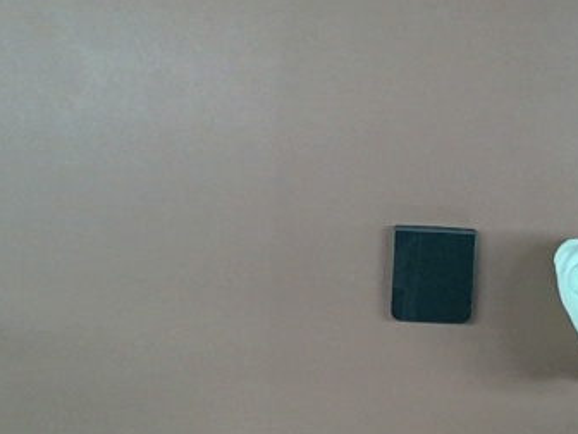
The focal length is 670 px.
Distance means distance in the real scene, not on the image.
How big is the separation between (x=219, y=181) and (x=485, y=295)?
0.261 metres

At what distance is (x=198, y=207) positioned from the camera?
622 millimetres

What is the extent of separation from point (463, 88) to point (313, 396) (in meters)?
0.310

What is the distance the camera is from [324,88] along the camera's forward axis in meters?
0.595

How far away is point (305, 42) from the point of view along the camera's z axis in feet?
1.956

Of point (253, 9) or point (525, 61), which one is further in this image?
point (253, 9)

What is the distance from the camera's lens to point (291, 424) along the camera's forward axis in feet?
2.026

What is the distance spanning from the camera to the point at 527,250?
57.0 cm

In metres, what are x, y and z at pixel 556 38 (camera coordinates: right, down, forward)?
(0.231, -0.155, 0.556)

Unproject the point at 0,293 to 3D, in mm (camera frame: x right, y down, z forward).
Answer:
(-265, 72, 658)

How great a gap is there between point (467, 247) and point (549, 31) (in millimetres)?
200

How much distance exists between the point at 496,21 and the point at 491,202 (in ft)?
0.514

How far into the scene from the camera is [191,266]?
626mm

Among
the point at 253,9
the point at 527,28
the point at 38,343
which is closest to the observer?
the point at 527,28

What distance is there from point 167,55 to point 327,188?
0.605 feet

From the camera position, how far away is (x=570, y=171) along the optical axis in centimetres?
56.0

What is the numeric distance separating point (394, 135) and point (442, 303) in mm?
156

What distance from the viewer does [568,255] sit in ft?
1.751

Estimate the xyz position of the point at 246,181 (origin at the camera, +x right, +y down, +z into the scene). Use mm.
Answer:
(-36, -31, 612)

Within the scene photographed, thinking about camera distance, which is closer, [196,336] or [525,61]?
[525,61]

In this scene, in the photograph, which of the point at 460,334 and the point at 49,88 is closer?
the point at 460,334

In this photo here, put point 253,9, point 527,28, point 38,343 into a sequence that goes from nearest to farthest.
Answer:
point 527,28, point 253,9, point 38,343

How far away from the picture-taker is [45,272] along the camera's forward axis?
0.650m
